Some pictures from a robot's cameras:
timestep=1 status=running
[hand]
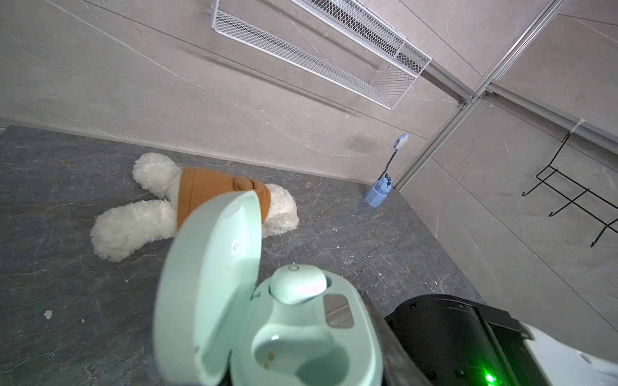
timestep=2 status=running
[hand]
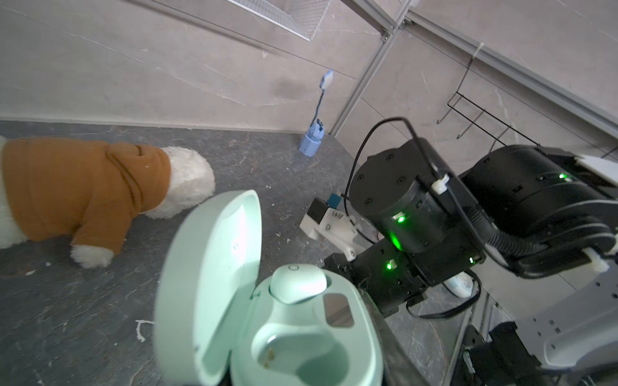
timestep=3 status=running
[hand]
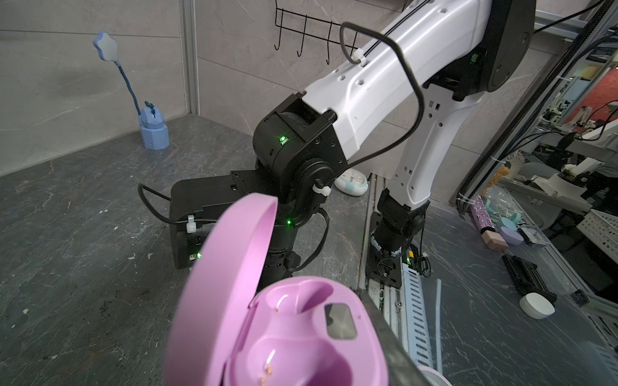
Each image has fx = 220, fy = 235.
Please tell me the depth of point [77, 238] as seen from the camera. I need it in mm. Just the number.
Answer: 357
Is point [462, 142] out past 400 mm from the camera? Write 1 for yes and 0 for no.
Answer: 1
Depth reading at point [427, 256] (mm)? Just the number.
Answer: 513
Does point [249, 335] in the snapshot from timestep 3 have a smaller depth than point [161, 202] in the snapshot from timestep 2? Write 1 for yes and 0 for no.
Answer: 1
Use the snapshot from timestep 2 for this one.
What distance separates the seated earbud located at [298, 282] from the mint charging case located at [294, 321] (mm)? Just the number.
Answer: 13
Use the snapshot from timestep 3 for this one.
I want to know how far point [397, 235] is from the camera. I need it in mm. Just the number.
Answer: 448
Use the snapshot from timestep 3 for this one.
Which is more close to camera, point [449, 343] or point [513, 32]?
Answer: point [513, 32]
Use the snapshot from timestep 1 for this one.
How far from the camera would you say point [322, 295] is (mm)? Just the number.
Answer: 76
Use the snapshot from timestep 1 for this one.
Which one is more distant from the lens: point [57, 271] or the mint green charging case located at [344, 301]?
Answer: point [57, 271]
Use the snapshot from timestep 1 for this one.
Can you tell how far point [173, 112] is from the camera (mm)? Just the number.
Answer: 494
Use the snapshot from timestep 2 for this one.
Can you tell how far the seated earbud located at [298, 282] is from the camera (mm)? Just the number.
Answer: 77
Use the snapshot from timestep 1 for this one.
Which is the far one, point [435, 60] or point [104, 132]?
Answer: point [435, 60]
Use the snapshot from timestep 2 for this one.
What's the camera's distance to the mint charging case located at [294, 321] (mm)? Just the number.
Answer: 66
